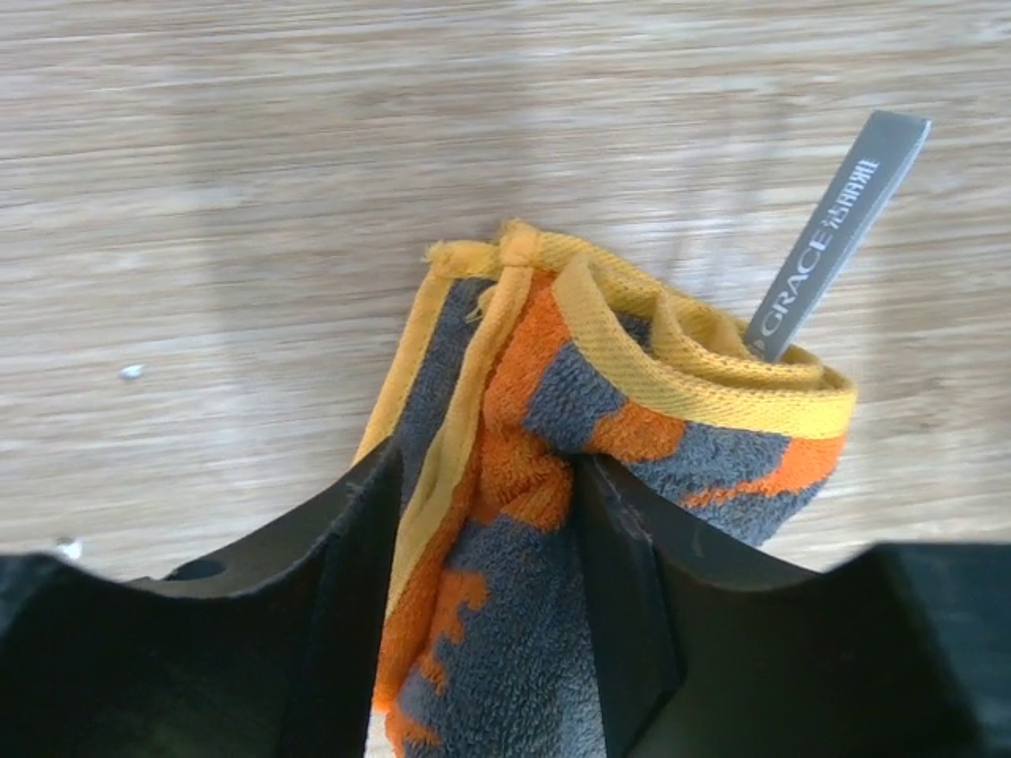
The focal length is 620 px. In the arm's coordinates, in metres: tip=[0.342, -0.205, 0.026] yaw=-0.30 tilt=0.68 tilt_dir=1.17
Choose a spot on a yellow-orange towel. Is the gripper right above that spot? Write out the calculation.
Yellow-orange towel: at (542, 354)
Spot straight below the gripper: (493, 458)
Error right in the image ~ 0.009 m
Error up in the image ~ 0.028 m
Image right, in the arm's axes = (cos(yaw), sin(yaw)) = (cos(-0.30), sin(-0.30)) = (0.955, -0.296)
Image up, in the arm's axes = (-sin(yaw), cos(yaw)) = (0.296, 0.955)
Move = error right * image right + error up * image up = 0.009 * (0.955, -0.296) + 0.028 * (0.296, 0.955) = (0.017, 0.024) m
Target = tip + move = (0.342, -0.205) + (0.017, 0.024) = (0.359, -0.181) m
Distance to move = sqrt(0.017**2 + 0.024**2) = 0.029 m
Lined up (within 0.02 m)? 0.029 >= 0.02, so no
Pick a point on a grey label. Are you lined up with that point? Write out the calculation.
Grey label: at (886, 149)
Spot straight below the gripper: (493, 458)
Error right in the image ~ 0.076 m
Error up in the image ~ 0.069 m
Image right, in the arm's axes = (cos(yaw), sin(yaw)) = (cos(-0.30), sin(-0.30)) = (0.955, -0.296)
Image up, in the arm's axes = (-sin(yaw), cos(yaw)) = (0.296, 0.955)
Move = error right * image right + error up * image up = 0.076 * (0.955, -0.296) + 0.069 * (0.296, 0.955) = (0.093, 0.043) m
Target = tip + move = (0.342, -0.205) + (0.093, 0.043) = (0.435, -0.162) m
Distance to move = sqrt(0.093**2 + 0.043**2) = 0.102 m
Lined up (within 0.02 m)? 0.102 >= 0.02, so no
